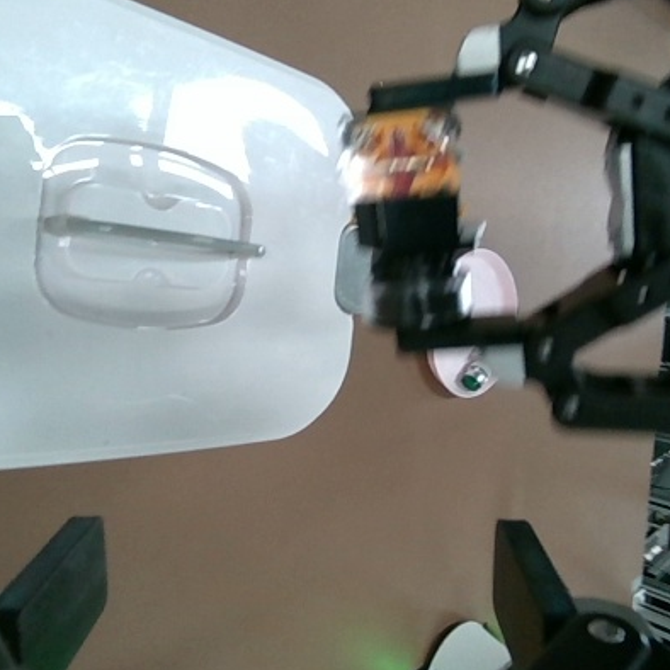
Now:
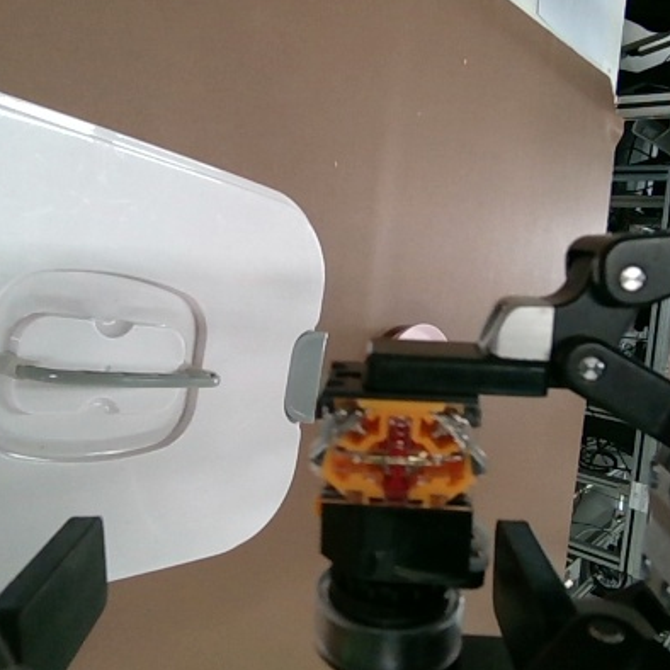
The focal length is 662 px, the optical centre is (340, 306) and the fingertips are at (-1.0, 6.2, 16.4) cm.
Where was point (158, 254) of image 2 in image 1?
[199, 130]
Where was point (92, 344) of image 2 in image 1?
[140, 213]
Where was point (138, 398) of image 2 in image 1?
[188, 272]
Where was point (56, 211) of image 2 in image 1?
[98, 80]
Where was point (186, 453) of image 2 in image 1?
[239, 331]
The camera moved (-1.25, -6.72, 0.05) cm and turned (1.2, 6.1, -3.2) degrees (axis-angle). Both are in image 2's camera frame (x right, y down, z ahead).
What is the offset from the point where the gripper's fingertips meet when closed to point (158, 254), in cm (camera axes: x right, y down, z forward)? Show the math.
Match in image 1: (199, 130)
Lens distortion: small
Without the rotation = (199, 130) rotated by (-1.2, -6.1, 3.2) degrees = (134, 130)
Shift in y = 130 - 254 = -124 px
Pixels from centre = 130 - 306 = -176 px
Depth = (focal length * move down - pixels from centre * move ahead) / shift = (662 * (-6.72) - (-176) * 0.05) / (-124) = (-4448.64 - (-8.8)) / (-124) = -4439.84 / (-124) = 35.8 cm
Right of the camera = (x - centre x) * depth / focal length = (158 - 340) * 35.8 / 662 = -9.8 cm
Down from the camera = (y - centre y) * depth / focal length = (254 - 306) * 35.8 / 662 = -2.8 cm
From the fingertips = (right, down, depth) - fingertips = (-9.8, -2.8, 35.8) - (-1.0, 6.2, 16.4) = (-8.8, -9.0, 19.4) cm
Between the fingers? no
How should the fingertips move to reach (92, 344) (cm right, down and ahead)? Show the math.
Match in image 1: (140, 213)
Lens distortion: small
Without the rotation = (140, 213) rotated by (-1.2, -6.1, 3.2) degrees = (66, 210)
Shift in y = 210 - 344 = -134 px
Pixels from centre = 210 - 306 = -96 px
Depth = (focal length * move down - pixels from centre * move ahead) / shift = (662 * (-6.72) - (-96) * 0.05) / (-134) = (-4448.64 - (-4.8)) / (-134) = -4443.84 / (-134) = 33.2 cm
Right of the camera = (x - centre x) * depth / focal length = (92 - 340) * 33.2 / 662 = -12.4 cm
Down from the camera = (y - centre y) * depth / focal length = (344 - 306) * 33.2 / 662 = 1.9 cm
From the fingertips = (right, down, depth) - fingertips = (-12.4, 1.9, 33.2) - (-1.0, 6.2, 16.4) = (-11.4, -4.3, 16.8) cm
Between the fingers? no
